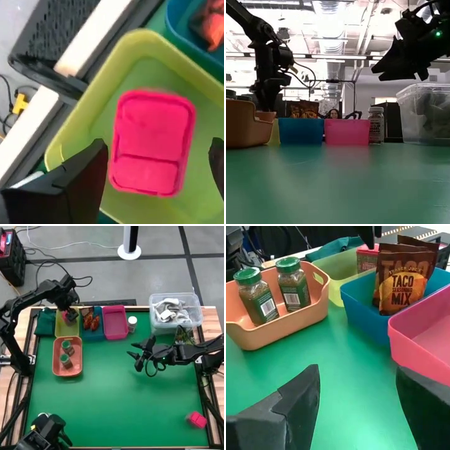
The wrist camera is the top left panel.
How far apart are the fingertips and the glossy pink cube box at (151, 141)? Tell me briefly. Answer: The distance separating the glossy pink cube box at (151, 141) from the fingertips is 0.010 m.
